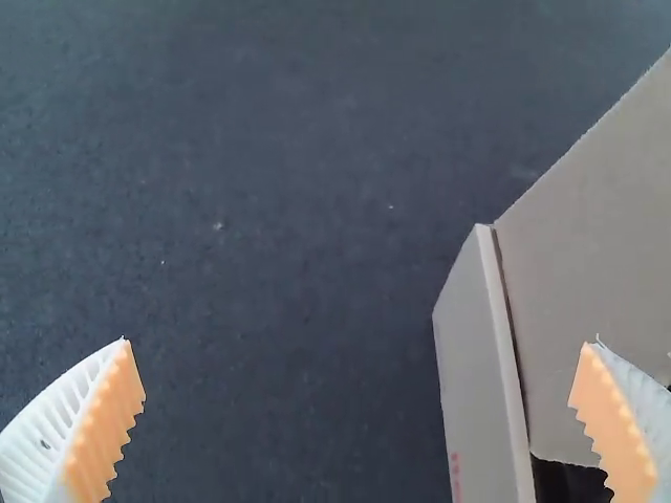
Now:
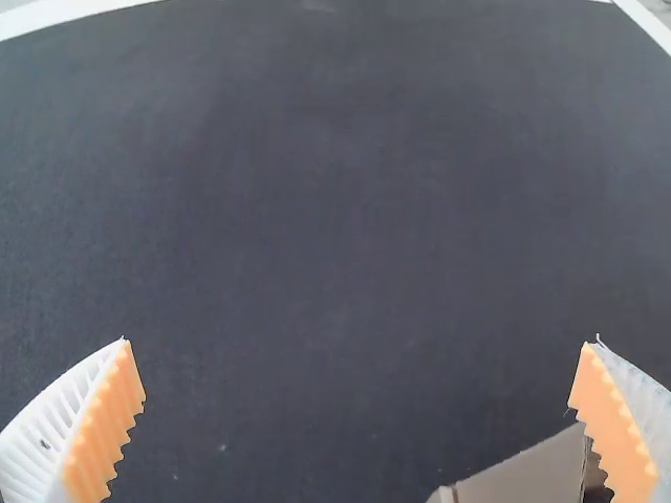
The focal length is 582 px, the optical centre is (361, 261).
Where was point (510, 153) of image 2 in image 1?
out of view
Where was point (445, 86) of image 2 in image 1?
out of view
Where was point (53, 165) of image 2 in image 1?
out of view
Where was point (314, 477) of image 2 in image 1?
[320, 259]
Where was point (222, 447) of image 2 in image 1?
[217, 229]
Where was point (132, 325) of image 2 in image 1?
[126, 115]
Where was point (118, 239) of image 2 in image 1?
[117, 43]
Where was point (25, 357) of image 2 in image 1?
[9, 164]
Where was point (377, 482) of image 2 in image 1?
[393, 266]
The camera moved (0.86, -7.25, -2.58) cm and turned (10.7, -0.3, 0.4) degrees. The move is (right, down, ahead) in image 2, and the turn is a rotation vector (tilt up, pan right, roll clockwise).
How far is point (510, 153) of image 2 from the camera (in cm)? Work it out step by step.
Match in image 1: out of view, so can't triangulate
Depth by eye ≈ 52.4 cm
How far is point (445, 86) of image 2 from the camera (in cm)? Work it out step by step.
Match in image 1: out of view, so can't triangulate
Depth by eye ≈ 58.3 cm
